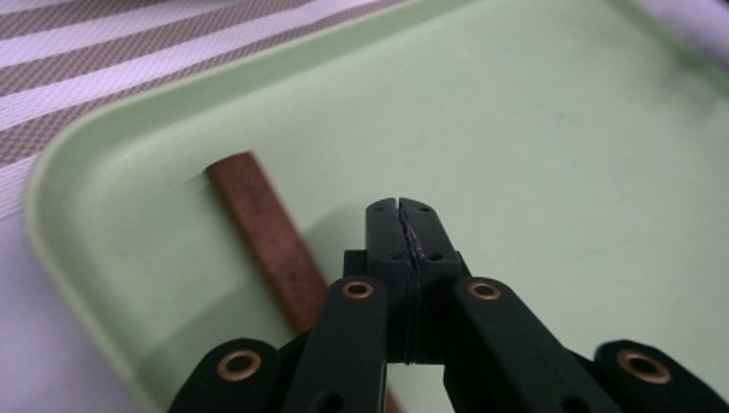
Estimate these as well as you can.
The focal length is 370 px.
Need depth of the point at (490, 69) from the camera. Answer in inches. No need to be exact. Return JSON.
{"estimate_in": 8}
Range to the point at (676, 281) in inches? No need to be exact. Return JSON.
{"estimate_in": 7}
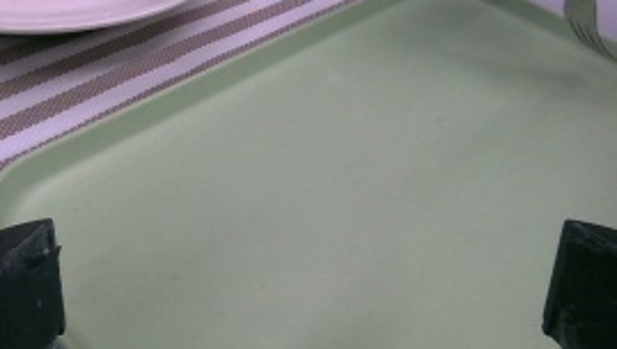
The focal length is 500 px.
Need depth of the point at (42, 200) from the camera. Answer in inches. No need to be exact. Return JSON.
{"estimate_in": 7}
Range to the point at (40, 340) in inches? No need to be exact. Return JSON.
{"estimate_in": 3}
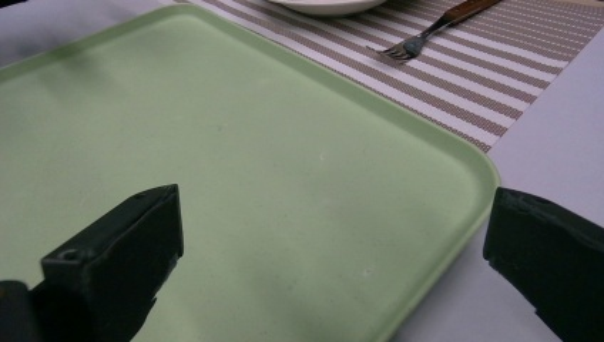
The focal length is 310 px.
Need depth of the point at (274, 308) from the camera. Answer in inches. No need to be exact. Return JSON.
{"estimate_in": 6}
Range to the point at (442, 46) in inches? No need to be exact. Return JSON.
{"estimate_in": 11}
